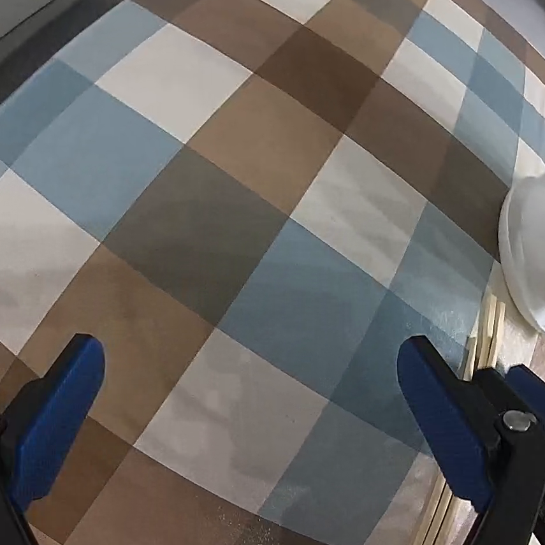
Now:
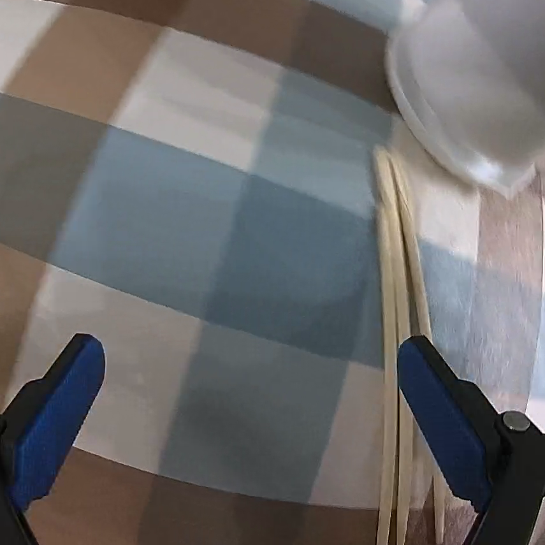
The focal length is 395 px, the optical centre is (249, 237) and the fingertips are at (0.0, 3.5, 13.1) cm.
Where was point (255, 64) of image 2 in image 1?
[405, 190]
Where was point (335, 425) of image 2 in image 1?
[395, 499]
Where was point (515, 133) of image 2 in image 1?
out of view
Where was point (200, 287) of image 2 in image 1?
[335, 377]
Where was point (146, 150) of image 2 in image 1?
[313, 247]
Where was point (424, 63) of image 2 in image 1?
[533, 231]
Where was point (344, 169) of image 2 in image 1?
[454, 302]
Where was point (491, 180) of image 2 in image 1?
out of view
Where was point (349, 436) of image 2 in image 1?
[402, 509]
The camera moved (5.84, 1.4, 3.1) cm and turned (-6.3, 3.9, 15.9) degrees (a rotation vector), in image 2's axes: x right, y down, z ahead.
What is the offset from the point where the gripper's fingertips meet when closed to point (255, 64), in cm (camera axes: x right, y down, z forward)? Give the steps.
In image 1: (405, 190)
Lens distortion: too large to triangulate
Depth by eye ≈ 18.0 cm
Right of the camera ≈ 0.3 cm
Down from the camera ≈ -8.4 cm
Offset = (right, down, depth) - fingertips = (0.3, -8.4, 18.0) - (0.0, 3.5, 13.1) = (0.3, -11.9, 4.9) cm
Would closing now pinch that exact spot? no
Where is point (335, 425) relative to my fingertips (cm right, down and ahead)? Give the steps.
In image 1: (395, 499)
Lens distortion: too large to triangulate
Depth by eye ≈ 14.4 cm
Right of the camera ≈ 3.5 cm
Down from the camera ≈ 7.6 cm
Offset = (right, down, depth) - fingertips = (3.5, 7.6, 14.4) - (0.0, 3.5, 13.1) = (3.5, 4.1, 1.3) cm
Would closing now pinch that exact spot? no
